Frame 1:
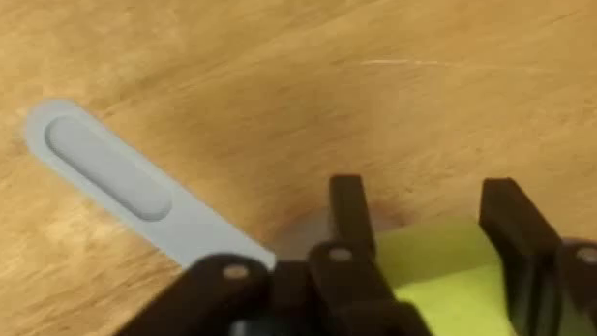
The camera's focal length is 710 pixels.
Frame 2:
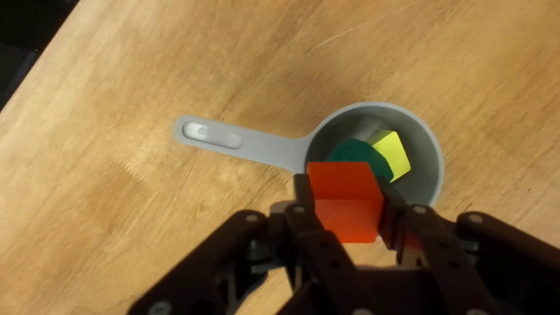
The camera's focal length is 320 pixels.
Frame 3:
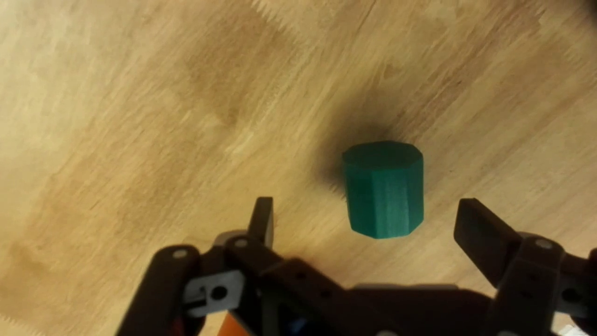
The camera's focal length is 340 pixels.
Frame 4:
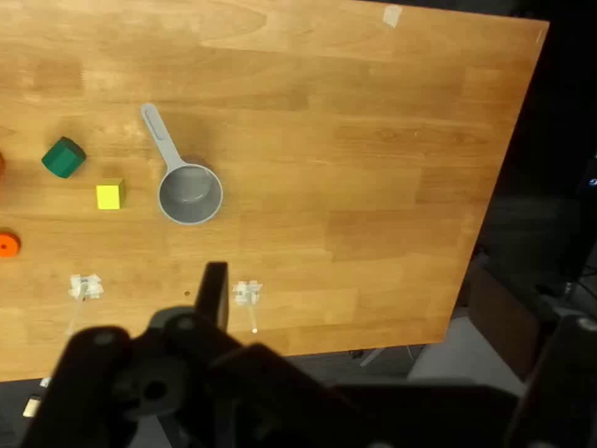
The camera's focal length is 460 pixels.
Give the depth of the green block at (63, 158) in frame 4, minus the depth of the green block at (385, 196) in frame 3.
15.2 inches.
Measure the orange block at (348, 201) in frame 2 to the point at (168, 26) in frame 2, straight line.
About 7.9 inches.
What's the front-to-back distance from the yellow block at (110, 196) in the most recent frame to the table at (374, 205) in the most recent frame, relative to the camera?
About 6.5 inches.
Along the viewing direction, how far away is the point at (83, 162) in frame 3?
About 7.6 inches.
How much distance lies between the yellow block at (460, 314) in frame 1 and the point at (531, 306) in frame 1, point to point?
About 0.5 inches.
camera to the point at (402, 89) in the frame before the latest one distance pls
About 6.9 inches.
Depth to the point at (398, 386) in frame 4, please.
About 3.8 inches.
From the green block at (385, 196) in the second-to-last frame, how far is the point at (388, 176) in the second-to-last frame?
About 0.4 inches.
